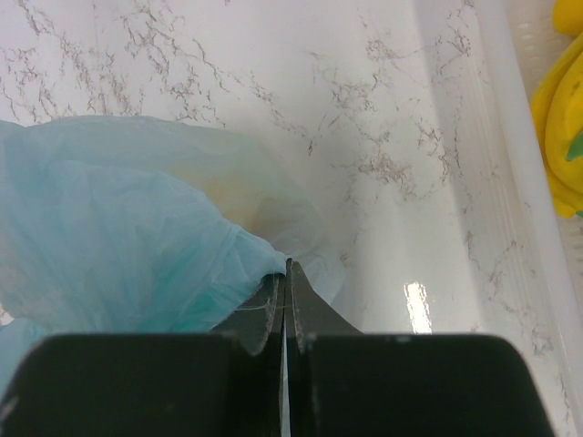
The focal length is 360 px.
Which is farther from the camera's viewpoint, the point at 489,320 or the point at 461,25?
the point at 461,25

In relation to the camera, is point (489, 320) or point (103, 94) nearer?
point (489, 320)

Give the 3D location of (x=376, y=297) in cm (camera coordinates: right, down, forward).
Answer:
(7.0, 6.3, 28.7)

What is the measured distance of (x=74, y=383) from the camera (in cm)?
3.1

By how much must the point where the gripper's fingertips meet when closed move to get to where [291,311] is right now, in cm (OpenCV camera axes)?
(0.2, 0.3, -5.7)

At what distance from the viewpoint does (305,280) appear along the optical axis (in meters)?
0.118

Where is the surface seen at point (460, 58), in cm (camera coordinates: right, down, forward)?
(13.8, -13.0, 28.5)

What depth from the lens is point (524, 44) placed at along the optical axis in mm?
271

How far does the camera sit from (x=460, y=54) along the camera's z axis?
28.6 centimetres

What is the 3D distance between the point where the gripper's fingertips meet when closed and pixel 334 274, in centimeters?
15.2

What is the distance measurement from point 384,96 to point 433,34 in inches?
2.51

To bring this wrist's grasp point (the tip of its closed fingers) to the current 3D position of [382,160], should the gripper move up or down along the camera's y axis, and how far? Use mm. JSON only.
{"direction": "up", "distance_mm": 69}

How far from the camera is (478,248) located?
0.892 ft

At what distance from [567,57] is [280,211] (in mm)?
216

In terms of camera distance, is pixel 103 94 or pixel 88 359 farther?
pixel 103 94

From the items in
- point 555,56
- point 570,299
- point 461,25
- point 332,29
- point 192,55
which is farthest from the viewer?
point 192,55

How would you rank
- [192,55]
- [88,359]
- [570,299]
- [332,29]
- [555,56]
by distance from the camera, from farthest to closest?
1. [192,55]
2. [332,29]
3. [555,56]
4. [570,299]
5. [88,359]

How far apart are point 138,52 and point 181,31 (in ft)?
0.165

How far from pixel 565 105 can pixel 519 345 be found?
0.169 m

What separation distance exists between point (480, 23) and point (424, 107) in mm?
103

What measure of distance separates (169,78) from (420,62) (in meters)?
0.233

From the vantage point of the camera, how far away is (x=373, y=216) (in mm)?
292

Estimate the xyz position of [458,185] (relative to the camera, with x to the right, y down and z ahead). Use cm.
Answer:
(13.3, -2.7, 27.9)

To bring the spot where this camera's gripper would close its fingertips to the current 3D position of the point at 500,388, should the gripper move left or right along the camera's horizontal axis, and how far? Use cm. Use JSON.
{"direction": "right", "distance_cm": 2.0}

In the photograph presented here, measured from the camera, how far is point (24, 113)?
0.390 meters

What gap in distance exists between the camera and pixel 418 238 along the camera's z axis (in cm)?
28.3

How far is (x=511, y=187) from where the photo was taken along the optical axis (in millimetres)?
269
